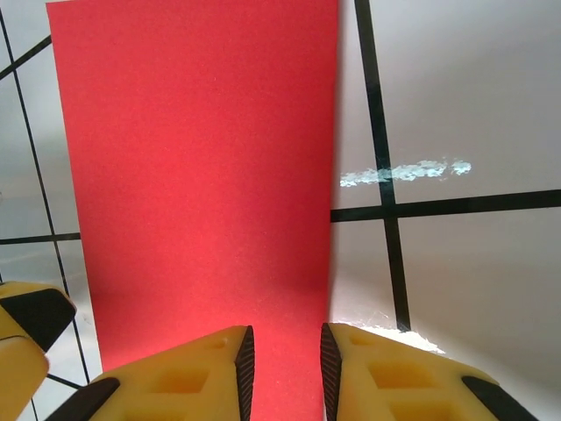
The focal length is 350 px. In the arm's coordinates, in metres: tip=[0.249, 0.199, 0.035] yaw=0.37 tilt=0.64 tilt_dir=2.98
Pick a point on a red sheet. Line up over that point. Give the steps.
Red sheet: pixel (197, 103)
Going straight down, the gripper lands at: (326, 309)
Offset right in the picture ≈ -0.043 m
Offset up in the picture ≈ 0.068 m
Picture right, in the arm's axes = (cos(yaw), sin(yaw)) = (cos(0.37), sin(0.37)) = (0.932, 0.362)
Picture up, in the arm's axes = (-sin(yaw), cos(yaw)) = (-0.362, 0.932)
Move = offset right * picture right + offset up * picture up = -0.043 * (0.932, 0.362) + 0.068 * (-0.362, 0.932) = (-0.065, 0.048) m
New position = tip + move = (0.249, 0.199) + (-0.065, 0.048) = (0.184, 0.247) m
Distance to move = sqrt((-0.065)^2 + 0.048^2) = 0.081 m
Lined up already (within 0.02 m)? 0.081 >= 0.02, so no
